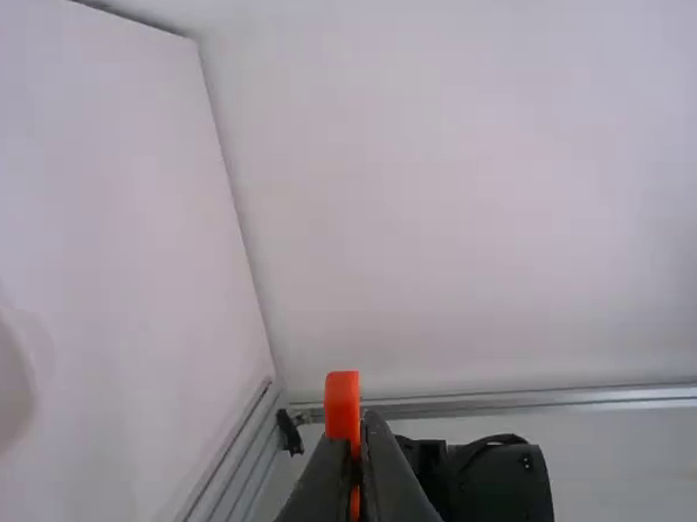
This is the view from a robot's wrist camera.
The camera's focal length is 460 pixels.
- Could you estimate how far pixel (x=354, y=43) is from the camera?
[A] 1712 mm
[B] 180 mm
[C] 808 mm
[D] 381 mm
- C
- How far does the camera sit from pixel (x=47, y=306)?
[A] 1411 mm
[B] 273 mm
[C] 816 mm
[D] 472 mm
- D
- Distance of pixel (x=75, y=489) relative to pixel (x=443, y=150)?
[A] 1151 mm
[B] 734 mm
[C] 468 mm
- B
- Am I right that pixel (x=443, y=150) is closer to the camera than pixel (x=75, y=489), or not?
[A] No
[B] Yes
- A
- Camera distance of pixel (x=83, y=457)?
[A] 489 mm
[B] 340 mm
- A
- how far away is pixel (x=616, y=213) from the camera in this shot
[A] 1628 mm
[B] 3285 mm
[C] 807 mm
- C
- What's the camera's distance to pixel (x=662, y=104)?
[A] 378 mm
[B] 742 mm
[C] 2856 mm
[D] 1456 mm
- B
